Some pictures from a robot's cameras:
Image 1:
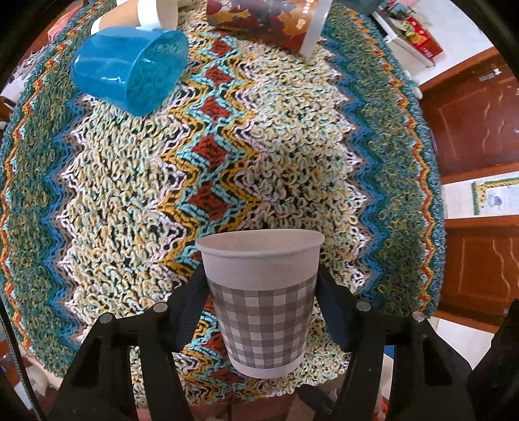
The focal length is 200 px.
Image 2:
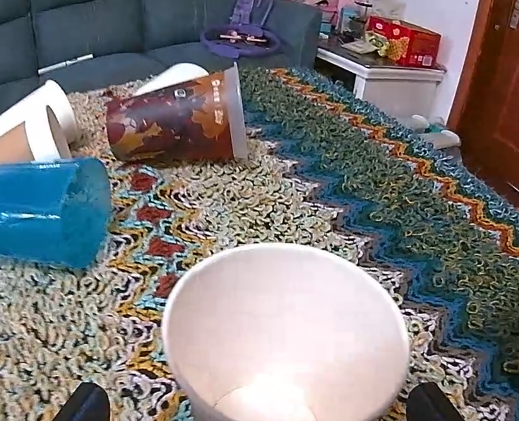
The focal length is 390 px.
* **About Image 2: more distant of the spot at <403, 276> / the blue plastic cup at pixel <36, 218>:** The spot at <403, 276>.
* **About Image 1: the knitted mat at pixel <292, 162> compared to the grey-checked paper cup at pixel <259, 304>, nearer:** The grey-checked paper cup.
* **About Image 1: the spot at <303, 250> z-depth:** 3 inches.
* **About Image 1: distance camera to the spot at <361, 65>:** 8 inches.
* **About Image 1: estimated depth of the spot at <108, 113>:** 5 inches.
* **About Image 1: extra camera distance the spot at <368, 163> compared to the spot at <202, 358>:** 2 inches.
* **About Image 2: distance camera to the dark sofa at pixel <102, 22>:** 68 inches.
